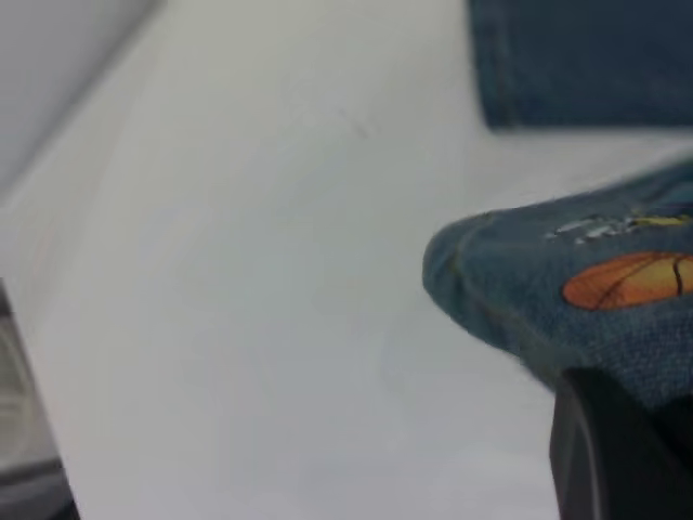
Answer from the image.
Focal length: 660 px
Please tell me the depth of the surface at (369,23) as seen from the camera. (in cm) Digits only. 37.3
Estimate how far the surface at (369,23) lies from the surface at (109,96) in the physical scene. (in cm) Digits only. 23.2
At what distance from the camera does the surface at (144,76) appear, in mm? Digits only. 481
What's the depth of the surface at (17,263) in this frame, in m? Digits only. 0.555
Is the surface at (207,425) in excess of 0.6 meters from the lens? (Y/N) N
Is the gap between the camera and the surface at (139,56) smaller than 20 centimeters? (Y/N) N
